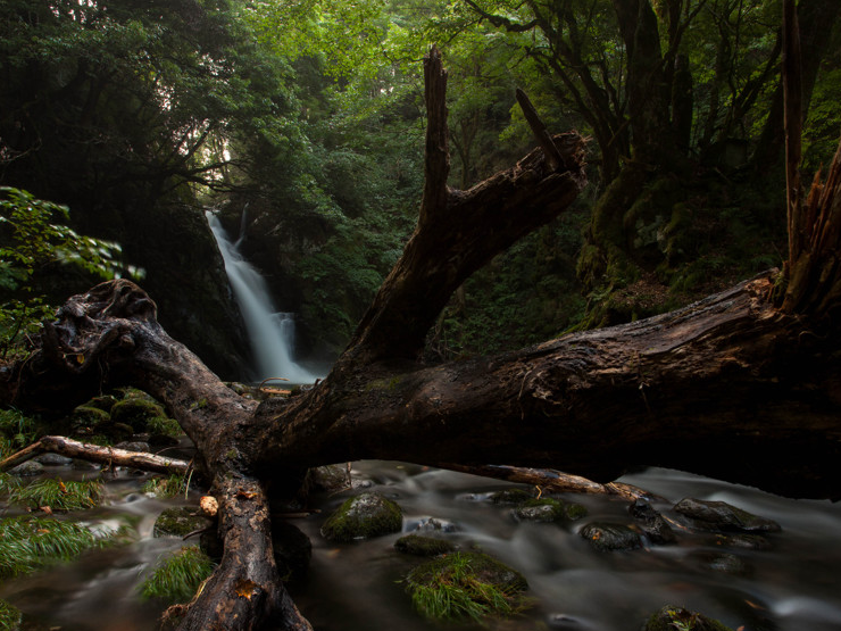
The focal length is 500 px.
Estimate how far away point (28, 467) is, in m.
5.199
